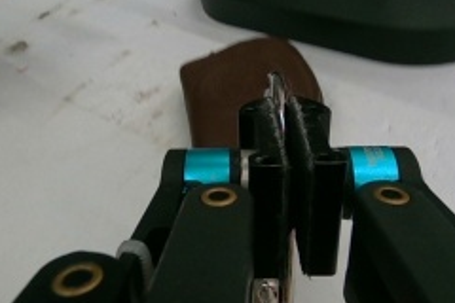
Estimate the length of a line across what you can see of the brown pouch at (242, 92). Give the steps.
Real span ≈ 8.2 cm
Edge pixels: (188, 113), (308, 67)
Apparent span = √((308 − 188)² + (113 − 67)²) = 129 px
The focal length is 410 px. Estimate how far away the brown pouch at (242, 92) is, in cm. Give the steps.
Distance = focal length × real span / apparent span = 410 × 8.2 / 129 = 26.1 cm
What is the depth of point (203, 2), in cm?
38.2
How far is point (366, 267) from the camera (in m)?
0.075
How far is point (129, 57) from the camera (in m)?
0.374
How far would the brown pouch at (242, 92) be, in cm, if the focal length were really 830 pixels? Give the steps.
Distance = focal length × real span / apparent span = 830 × 8.2 / 129 = 52.8 cm
